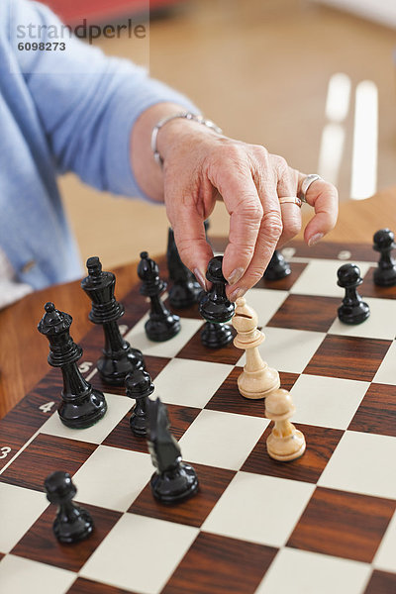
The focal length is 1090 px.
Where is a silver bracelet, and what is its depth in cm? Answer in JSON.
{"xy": [174, 118], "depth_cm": 86.1}
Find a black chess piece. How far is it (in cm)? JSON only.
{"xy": [108, 319], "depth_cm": 72.2}
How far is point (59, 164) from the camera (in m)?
1.02
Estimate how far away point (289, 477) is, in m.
0.61
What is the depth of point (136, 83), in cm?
94.5
